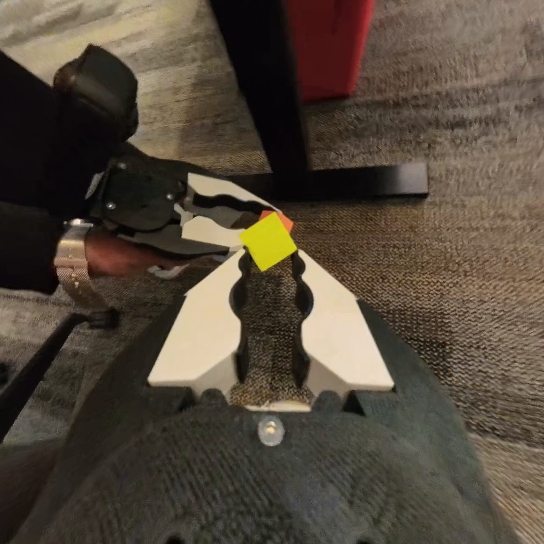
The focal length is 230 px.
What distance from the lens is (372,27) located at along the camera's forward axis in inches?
26.27

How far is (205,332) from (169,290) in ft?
1.915

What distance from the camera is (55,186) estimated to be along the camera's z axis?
145mm

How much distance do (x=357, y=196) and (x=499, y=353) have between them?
1.308 feet

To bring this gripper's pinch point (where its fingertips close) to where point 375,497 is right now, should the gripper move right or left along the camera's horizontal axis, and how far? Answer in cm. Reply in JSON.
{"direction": "right", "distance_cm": 1.9}

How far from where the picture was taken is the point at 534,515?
0.336 meters

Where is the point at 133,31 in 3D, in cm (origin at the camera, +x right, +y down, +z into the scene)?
(-62.0, -107.7, 102.4)

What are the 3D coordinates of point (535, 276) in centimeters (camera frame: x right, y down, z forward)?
(47.5, 0.8, 41.1)

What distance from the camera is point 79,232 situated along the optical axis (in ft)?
0.660

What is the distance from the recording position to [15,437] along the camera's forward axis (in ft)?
1.968

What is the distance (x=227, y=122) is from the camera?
71.9cm

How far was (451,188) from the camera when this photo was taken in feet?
1.609

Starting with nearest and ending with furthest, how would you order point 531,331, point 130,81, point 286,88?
point 130,81, point 286,88, point 531,331

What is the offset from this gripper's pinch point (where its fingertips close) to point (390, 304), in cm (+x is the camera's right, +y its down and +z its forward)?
(23.9, 7.9, 30.8)

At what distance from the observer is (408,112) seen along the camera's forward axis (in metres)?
0.564

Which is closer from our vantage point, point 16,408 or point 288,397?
point 288,397

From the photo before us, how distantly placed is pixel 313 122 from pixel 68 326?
0.895 metres

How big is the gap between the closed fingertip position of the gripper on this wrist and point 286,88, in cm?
29.4

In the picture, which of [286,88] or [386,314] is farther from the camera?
[386,314]

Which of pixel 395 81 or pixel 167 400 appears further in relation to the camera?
pixel 395 81

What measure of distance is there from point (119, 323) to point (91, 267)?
49.6 cm

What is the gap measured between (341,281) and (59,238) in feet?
1.487

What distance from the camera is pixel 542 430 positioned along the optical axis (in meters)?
0.357

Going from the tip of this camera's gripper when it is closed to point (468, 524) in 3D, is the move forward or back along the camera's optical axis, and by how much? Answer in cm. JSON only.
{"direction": "back", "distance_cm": 11.4}

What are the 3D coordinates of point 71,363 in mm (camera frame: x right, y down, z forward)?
(-543, 249, 618)

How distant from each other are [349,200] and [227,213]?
39.2 centimetres

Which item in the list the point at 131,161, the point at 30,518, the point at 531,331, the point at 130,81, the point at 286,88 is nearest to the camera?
the point at 30,518
